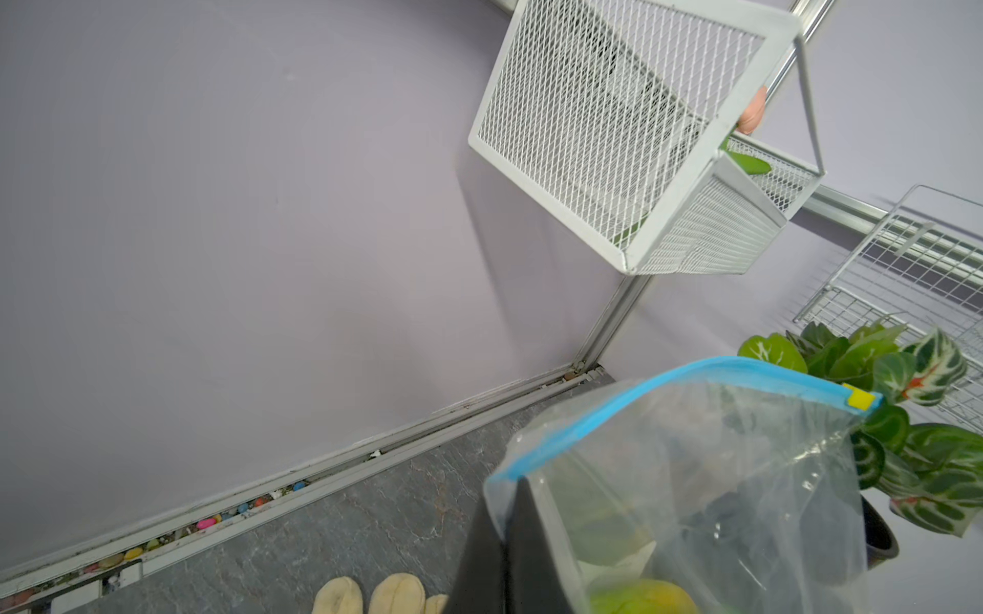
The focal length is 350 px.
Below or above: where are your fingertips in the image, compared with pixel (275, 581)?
Above
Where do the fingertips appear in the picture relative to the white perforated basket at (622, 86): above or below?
Below
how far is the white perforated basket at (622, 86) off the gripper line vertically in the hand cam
Up: 10.1 cm
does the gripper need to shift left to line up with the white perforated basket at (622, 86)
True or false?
False
